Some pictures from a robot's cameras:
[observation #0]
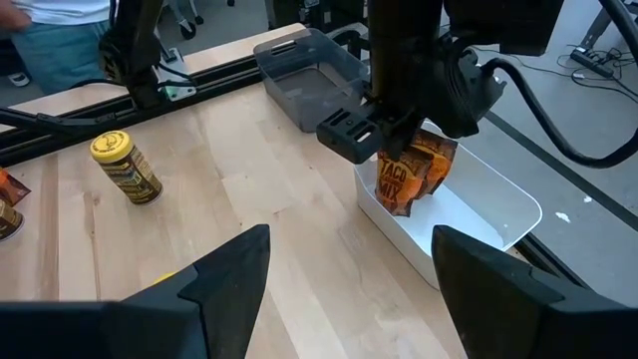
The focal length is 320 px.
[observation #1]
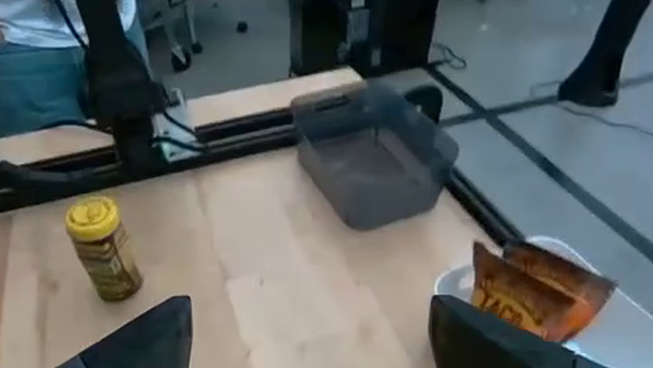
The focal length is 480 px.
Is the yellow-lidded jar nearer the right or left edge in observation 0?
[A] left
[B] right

[A] left

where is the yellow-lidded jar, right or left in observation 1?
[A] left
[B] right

[A] left

